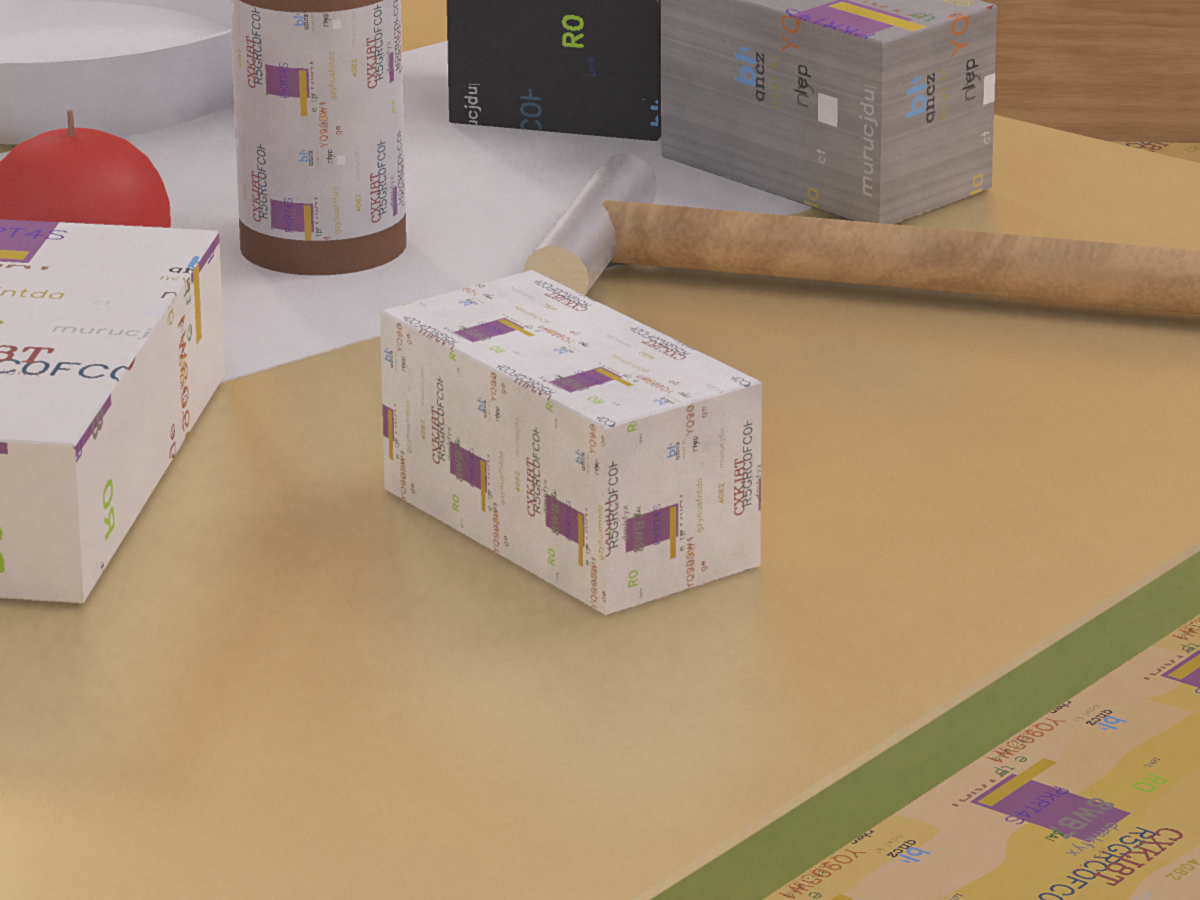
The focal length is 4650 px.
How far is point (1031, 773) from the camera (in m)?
3.289
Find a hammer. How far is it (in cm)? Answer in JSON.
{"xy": [849, 250], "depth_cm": 183.7}
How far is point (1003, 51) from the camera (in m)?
4.481
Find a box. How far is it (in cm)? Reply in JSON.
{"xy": [834, 99], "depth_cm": 190.6}
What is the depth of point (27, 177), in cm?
180.1
